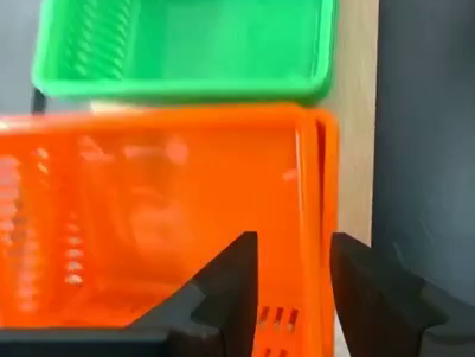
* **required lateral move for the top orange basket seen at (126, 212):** left
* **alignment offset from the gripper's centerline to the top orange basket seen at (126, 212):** left by 11 centimeters, down by 7 centimeters
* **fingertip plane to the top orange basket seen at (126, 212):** 17 centimeters
